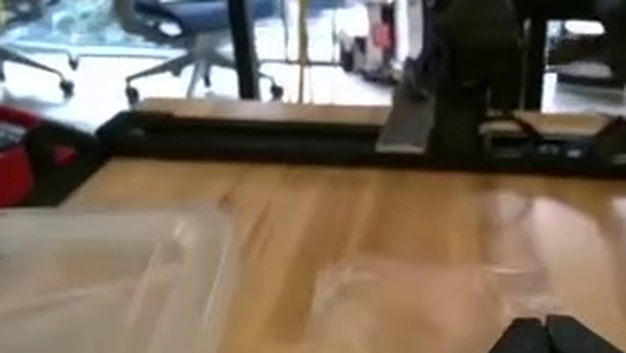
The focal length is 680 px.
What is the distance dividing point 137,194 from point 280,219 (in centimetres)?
15.6

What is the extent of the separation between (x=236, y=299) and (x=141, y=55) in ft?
10.436

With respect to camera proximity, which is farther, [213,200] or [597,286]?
[213,200]

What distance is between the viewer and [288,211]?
2.170 feet

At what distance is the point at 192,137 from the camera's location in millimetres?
801

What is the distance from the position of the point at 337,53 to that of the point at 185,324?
3.362 meters

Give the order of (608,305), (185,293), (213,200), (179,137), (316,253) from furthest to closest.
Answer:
(179,137) → (213,200) → (316,253) → (608,305) → (185,293)

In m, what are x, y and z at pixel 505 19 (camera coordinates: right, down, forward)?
(0.181, -0.148, 0.631)

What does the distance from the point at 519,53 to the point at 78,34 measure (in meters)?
3.195

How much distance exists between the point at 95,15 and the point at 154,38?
31.5 centimetres

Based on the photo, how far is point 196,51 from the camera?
333.8cm

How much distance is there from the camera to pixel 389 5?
3335mm

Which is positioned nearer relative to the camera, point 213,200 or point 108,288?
point 108,288

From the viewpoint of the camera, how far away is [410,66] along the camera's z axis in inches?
31.95

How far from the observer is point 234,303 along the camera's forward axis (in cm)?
53.6

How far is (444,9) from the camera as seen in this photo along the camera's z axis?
0.644m

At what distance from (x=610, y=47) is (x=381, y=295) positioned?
252 millimetres

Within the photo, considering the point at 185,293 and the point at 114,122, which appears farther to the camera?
the point at 114,122

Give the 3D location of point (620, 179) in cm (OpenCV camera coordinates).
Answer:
(31.9, 0.1, 66.4)

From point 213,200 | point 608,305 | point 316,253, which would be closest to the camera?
point 608,305

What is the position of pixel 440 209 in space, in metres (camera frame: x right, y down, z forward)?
(0.122, 0.031, 0.642)

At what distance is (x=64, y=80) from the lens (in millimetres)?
3389

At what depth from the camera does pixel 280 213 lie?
65.9cm
